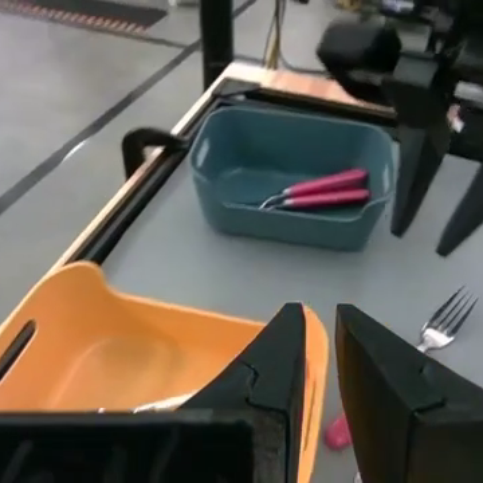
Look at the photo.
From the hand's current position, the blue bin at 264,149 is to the left.
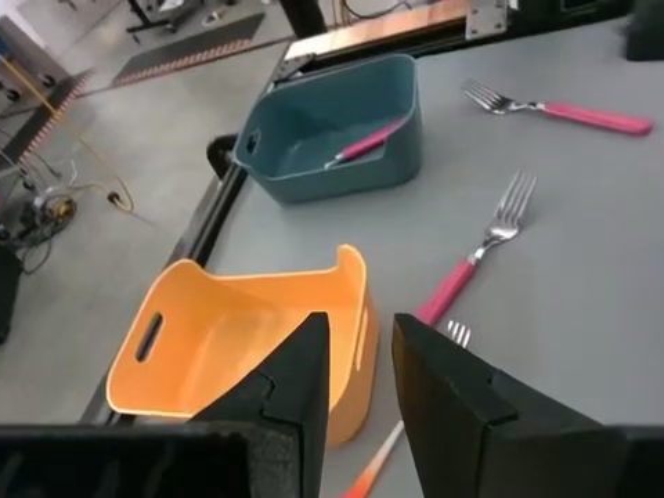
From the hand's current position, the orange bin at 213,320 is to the left.
